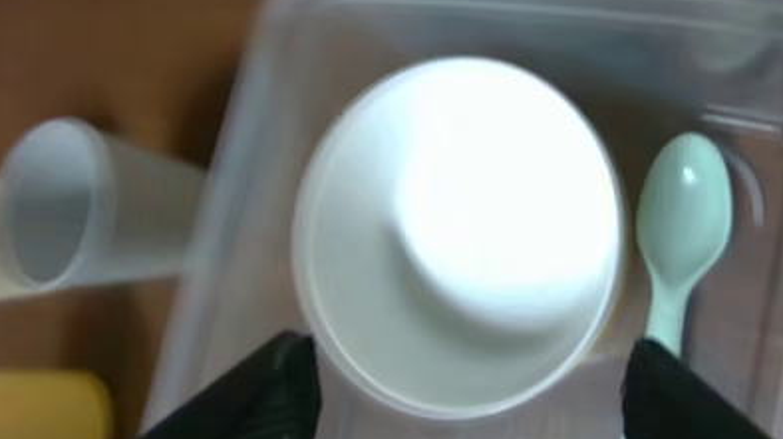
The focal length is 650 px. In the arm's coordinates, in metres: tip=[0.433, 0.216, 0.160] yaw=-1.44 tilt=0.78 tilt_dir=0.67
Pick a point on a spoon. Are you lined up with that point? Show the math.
Spoon: at (688, 193)
Going straight down, the gripper lands at: (666, 335)
Error right in the picture ≈ 0.014 m
Error up in the picture ≈ 0.051 m
Picture right, in the arm's axes = (cos(yaw), sin(yaw)) = (cos(-1.44), sin(-1.44)) = (0.130, -0.991)
Picture up, in the arm's axes = (-sin(yaw), cos(yaw)) = (0.991, 0.130)
Move = error right · picture right + error up · picture up = 0.014 · (0.130, -0.991) + 0.051 · (0.991, 0.130) = (0.052, -0.007) m
Goal = tip + move = (0.433, 0.216) + (0.052, -0.007) = (0.485, 0.209) m
Length of the move = √(0.052² + (-0.007)²) = 0.052 m
Lined up (within 0.02 m)? 0.052 ≥ 0.02, so no
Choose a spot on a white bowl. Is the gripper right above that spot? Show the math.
White bowl: at (458, 227)
Going straight down, the gripper lands at: (666, 335)
Error right in the picture ≈ -0.073 m
Error up in the picture ≈ 0.041 m
Picture right, in the arm's axes = (cos(yaw), sin(yaw)) = (cos(-1.44), sin(-1.44)) = (0.130, -0.991)
Picture up, in the arm's axes = (-sin(yaw), cos(yaw)) = (0.991, 0.130)
Move = error right · picture right + error up · picture up = -0.073 · (0.130, -0.991) + 0.041 · (0.991, 0.130) = (0.031, 0.078) m
Goal = tip + move = (0.433, 0.216) + (0.031, 0.078) = (0.464, 0.294) m
Length of the move = √(0.031² + 0.078²) = 0.084 m
Lined up (within 0.02 m)? 0.084 ≥ 0.02, so no
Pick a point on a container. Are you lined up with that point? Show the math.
Container: at (678, 54)
Going straight down, the gripper lands at: (666, 335)
Error right in the picture ≈ 0.024 m
Error up in the picture ≈ 0.075 m
Picture right, in the arm's axes = (cos(yaw), sin(yaw)) = (cos(-1.44), sin(-1.44)) = (0.130, -0.991)
Picture up, in the arm's axes = (-sin(yaw), cos(yaw)) = (0.991, 0.130)
Move = error right · picture right + error up · picture up = 0.024 · (0.130, -0.991) + 0.075 · (0.991, 0.130) = (0.077, -0.014) m
Goal = tip + move = (0.433, 0.216) + (0.077, -0.014) = (0.510, 0.202) m
Length of the move = √(0.077² + (-0.014)²) = 0.078 m
Lined up (within 0.02 m)? 0.078 ≥ 0.02, so no
